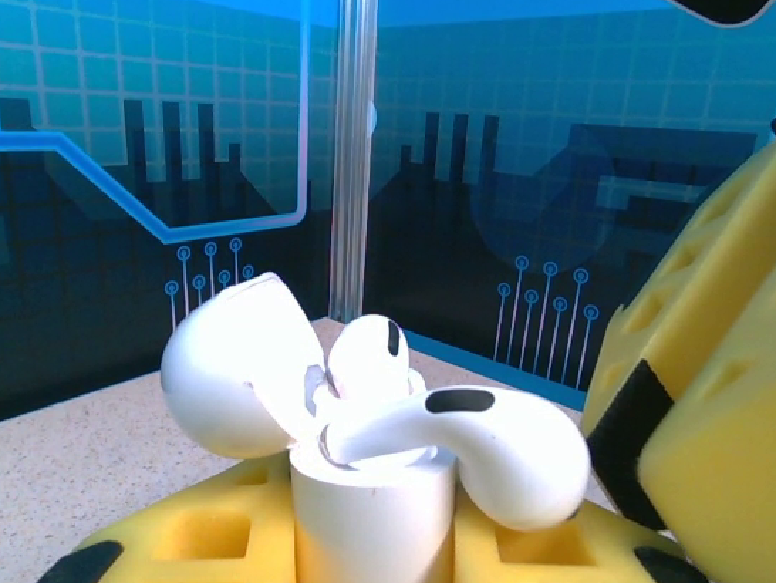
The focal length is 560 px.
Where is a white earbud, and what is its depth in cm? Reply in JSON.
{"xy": [520, 452], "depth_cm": 6.1}
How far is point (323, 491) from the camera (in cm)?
6.5
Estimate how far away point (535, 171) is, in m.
0.643
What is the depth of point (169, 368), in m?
0.071
